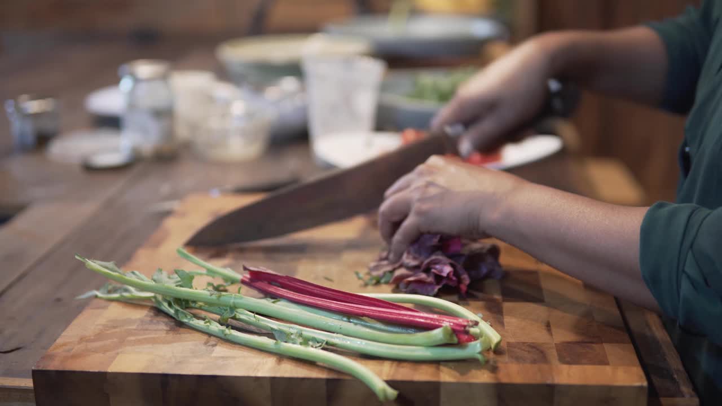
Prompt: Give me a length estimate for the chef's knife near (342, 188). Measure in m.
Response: 0.36 metres.

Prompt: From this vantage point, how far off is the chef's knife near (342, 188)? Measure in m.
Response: 1.00 metres.

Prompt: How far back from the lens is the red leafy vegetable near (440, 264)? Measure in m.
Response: 0.89 metres.

